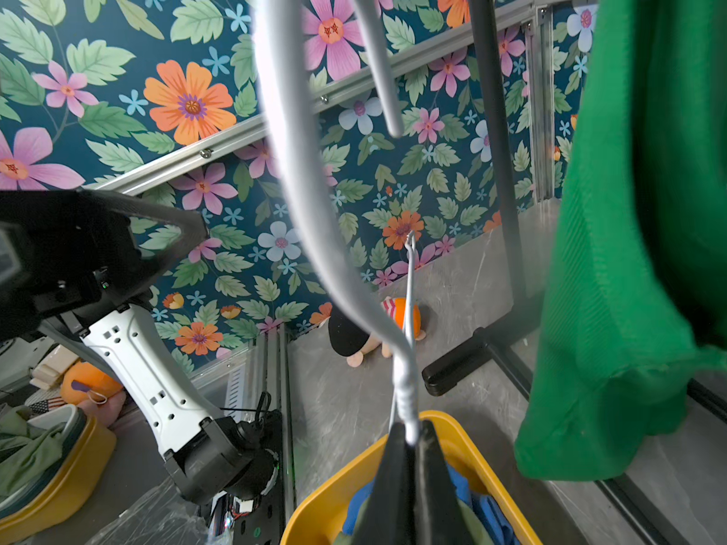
Looking at this photo, what's the depth of the surface at (701, 180)?
(A) 4.9 centimeters
(B) 7.2 centimeters
(C) 10.4 centimeters
Answer:
B
Estimate the real-world distance between the surface at (701, 180) and the surface at (87, 47).
(A) 67.8 centimeters
(B) 38.4 centimeters
(C) 119.5 centimeters
(D) 210.9 centimeters
Answer:
A
Guess how far the surface at (87, 47) is from the lens.
(A) 66.7 centimeters
(B) 93.5 centimeters
(C) 47.5 centimeters
(D) 131.0 centimeters
Answer:
C
Say the depth of the surface at (301, 265).
(A) 19.6 centimeters
(B) 38.0 centimeters
(C) 73.4 centimeters
Answer:
C
